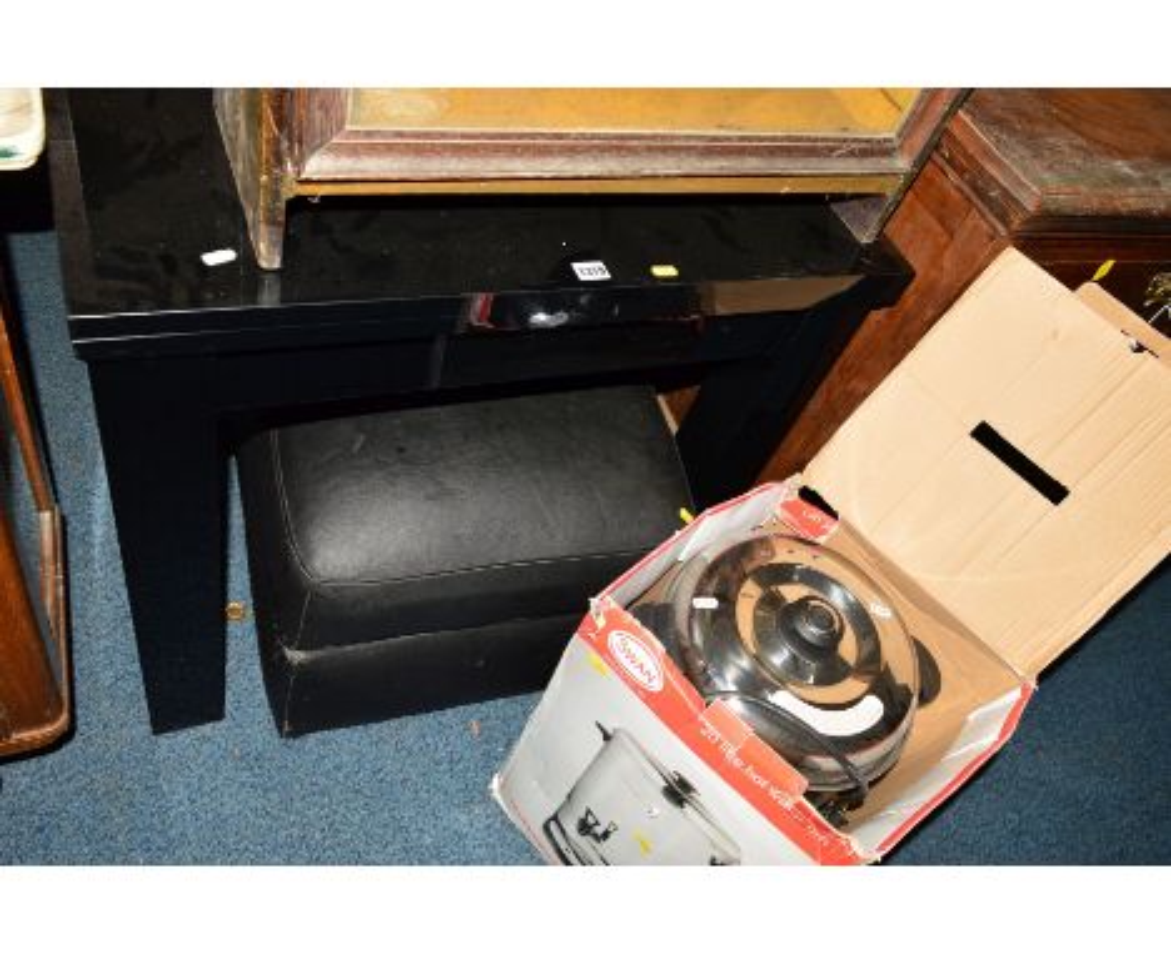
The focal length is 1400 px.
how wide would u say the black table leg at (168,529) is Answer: Roughly 0.13 m.
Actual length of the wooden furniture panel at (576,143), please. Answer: Roughly 0.81 m.
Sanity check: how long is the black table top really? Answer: Roughly 1.00 m.
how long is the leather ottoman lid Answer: Roughly 0.62 m.
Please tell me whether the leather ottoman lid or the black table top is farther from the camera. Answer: The leather ottoman lid.
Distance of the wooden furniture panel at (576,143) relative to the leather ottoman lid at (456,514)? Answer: Roughly 0.58 m.
